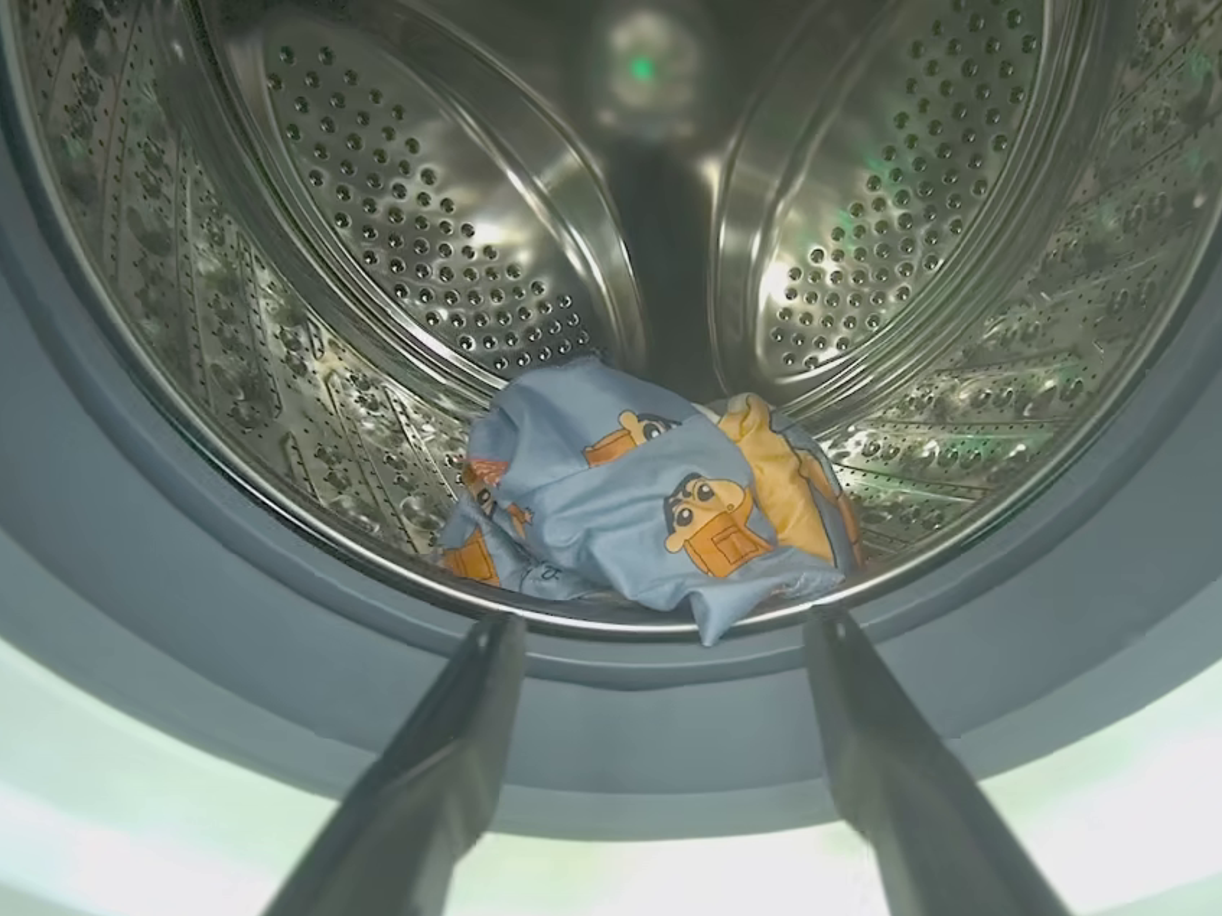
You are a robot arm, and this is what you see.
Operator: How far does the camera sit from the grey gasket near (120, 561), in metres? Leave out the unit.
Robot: 0.16
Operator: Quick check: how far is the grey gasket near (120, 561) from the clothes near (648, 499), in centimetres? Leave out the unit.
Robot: 17
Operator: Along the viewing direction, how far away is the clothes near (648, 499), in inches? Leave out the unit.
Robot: 11
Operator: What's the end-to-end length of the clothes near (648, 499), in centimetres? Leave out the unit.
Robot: 17
